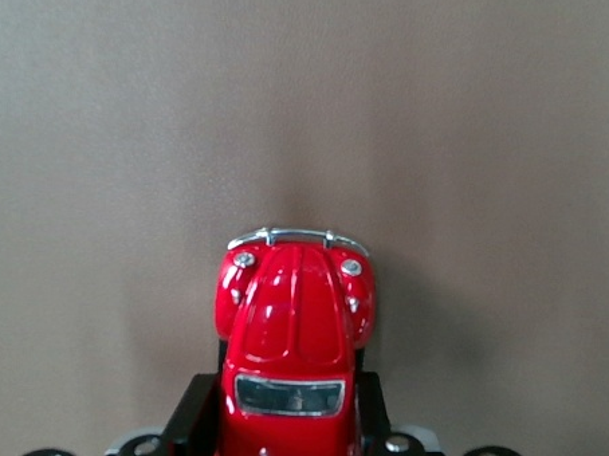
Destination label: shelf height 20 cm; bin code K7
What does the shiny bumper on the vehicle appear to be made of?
Chrome-coloured metal or plastic
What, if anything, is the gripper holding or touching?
The gripper appears to be holding a red toy car between its black jaws.
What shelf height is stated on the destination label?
20 cm
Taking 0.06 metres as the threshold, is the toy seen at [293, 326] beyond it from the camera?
yes
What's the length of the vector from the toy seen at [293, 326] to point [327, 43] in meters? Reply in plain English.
Straight line: 0.081 metres.
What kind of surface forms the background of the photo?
A plain, greyish-brown surface
